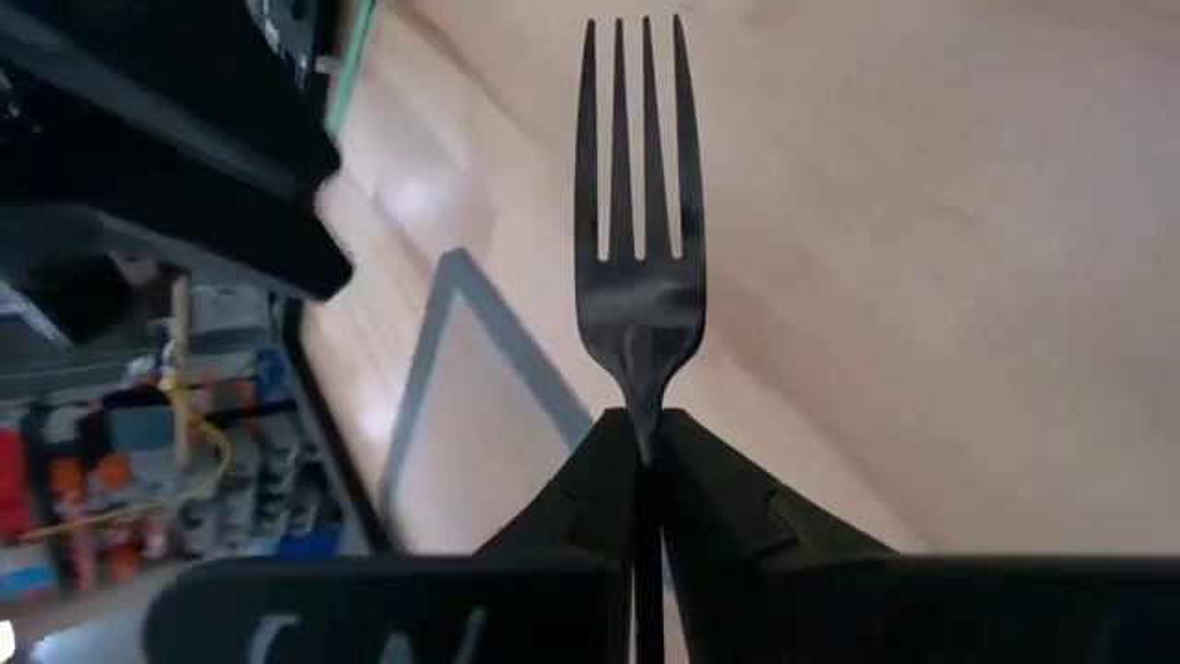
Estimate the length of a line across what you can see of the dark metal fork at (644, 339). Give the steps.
Real size ~ 2.1 cm
Edges: (584, 341), (700, 339)
Size in the image = sqrt((700 - 584)**2 + (341 - 339)**2) = 116 px
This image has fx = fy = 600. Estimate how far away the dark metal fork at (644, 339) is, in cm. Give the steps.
Depth = focal length * real size / size in the image = 600 * 2.1 / 116 = 10.9 cm
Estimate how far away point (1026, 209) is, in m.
0.146
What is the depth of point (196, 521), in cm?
285.5
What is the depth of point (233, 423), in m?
2.770
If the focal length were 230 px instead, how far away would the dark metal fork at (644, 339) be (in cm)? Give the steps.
Depth = focal length * real size / size in the image = 230 * 2.1 / 116 = 4.2 cm
